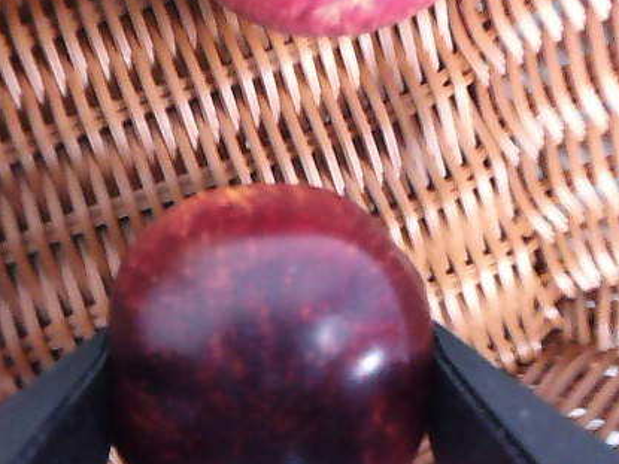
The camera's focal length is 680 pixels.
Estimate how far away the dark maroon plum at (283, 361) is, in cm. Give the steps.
Real span ≈ 4.9 cm
Edge pixels: (112, 361), (430, 361)
Apparent span = 430 - 112 = 318 px
Distance from the camera = focal length × real span / apparent span = 680 × 4.9 / 318 = 10.5 cm
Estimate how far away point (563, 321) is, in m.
0.170
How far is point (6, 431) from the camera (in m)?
0.086
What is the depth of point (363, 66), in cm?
16.9
